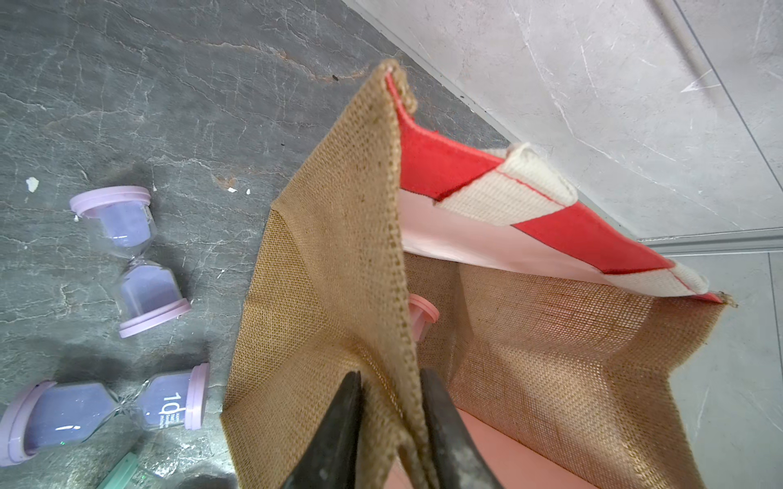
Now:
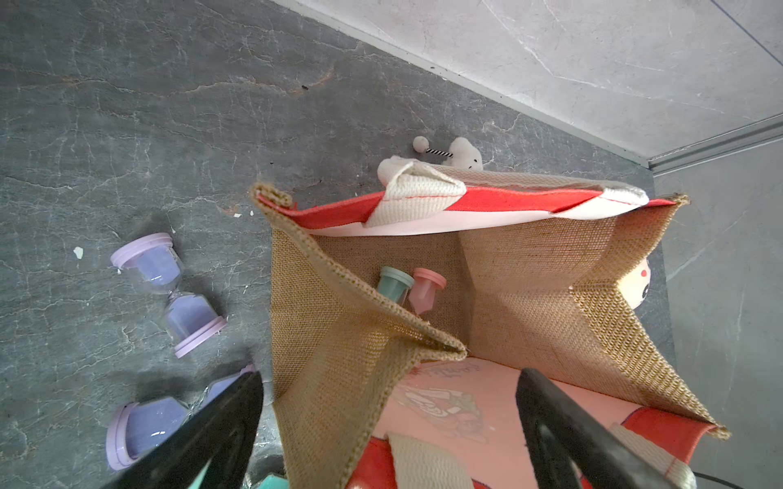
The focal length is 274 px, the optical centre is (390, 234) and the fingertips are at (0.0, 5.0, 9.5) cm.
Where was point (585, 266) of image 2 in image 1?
[615, 343]
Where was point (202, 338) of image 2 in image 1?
[157, 320]
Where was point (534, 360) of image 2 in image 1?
[525, 428]
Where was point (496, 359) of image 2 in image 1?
[476, 414]
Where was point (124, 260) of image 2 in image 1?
[86, 207]
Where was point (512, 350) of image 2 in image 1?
[501, 410]
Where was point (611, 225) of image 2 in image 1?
[646, 306]
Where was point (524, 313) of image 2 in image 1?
[531, 375]
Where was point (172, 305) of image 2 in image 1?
[130, 273]
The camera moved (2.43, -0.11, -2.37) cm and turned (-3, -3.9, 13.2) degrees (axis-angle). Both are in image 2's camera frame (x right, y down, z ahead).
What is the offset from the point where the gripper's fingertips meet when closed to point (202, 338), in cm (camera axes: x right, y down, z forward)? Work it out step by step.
Same point in image 1: (157, 320)
Lens distortion: small
Without the rotation = (157, 320) rotated by (3, 3.9, -13.2) degrees = (213, 346)
Disparity in x = 213 − 202 = 11 px
Pixels from centre = 213 − 390 = -177 px
Depth = (focal length × move right − pixels from centre × move ahead) ÷ disparity = (274 × 2.43 − (-177) × (-2.37)) ÷ 11 = (665.82 − 419.49) ÷ 11 = 246.33 ÷ 11 = 22.4 cm
Right of the camera ≈ -15.4 cm
Down from the camera ≈ 8.0 cm
From the fingertips = (right, down, depth) − fingertips = (-15.4, 8.0, 22.4) − (0.0, 5.0, 9.5) = (-15.4, 3.0, 12.9) cm
Would the fingertips close on that exact spot? no
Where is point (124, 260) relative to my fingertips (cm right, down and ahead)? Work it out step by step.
Same point in image 1: (86, 207)
Lens distortion: small
Without the rotation = (86, 207) rotated by (3, 3.9, -13.2) degrees = (125, 258)
Disparity in y = 258 − 260 = -2 px, too small to triangulate
Estimated depth ≈ 22.8 cm
Right of the camera = (x − centre x) × depth ÷ focal length = (124 − 390) × 22.8 ÷ 274 = -22.1 cm
Down from the camera = (y − centre y) × depth ÷ focal length = (260 − 234) × 22.8 ÷ 274 = 2.2 cm
From the fingertips = (right, down, depth) − fingertips = (-22.1, 2.2, 22.8) − (0.0, 5.0, 9.5) = (-22.1, -2.8, 13.3) cm
Would the fingertips close on that exact spot? no
